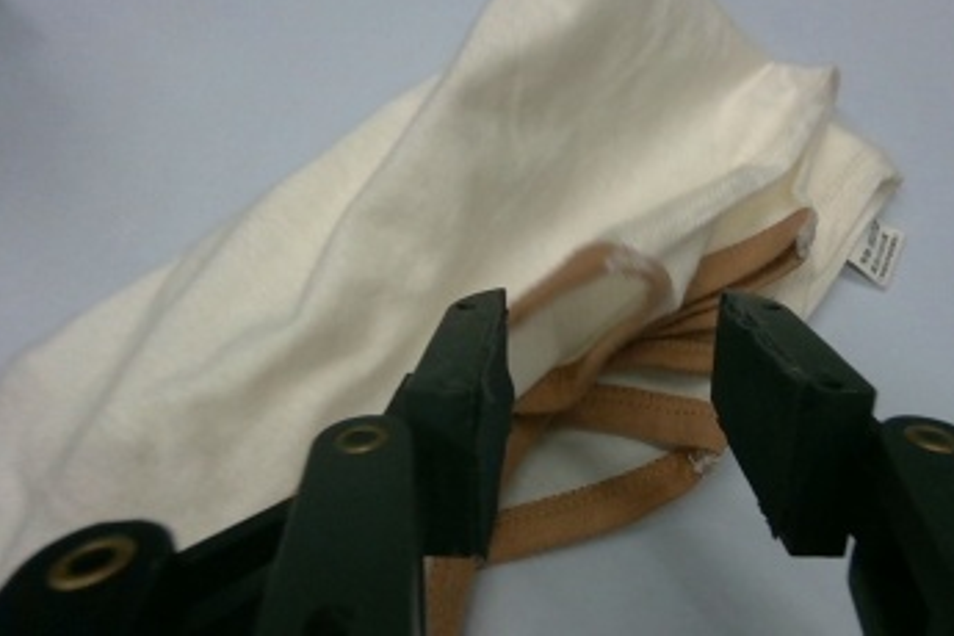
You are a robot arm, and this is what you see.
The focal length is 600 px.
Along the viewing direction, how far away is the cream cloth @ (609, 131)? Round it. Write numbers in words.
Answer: Seventeen centimetres
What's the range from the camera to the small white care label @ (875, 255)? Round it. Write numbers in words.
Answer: Seventeen centimetres
